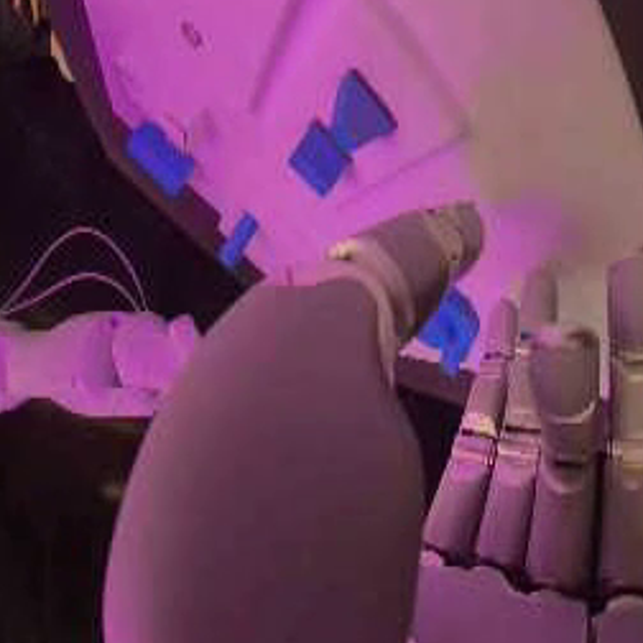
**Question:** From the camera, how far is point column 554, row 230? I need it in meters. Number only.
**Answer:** 0.110

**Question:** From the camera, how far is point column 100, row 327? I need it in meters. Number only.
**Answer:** 0.442

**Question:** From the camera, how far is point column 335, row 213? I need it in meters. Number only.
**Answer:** 0.209

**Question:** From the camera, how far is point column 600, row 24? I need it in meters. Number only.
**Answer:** 0.056

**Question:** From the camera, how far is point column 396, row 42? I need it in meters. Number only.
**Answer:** 0.095

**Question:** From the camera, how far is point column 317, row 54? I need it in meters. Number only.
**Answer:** 0.118

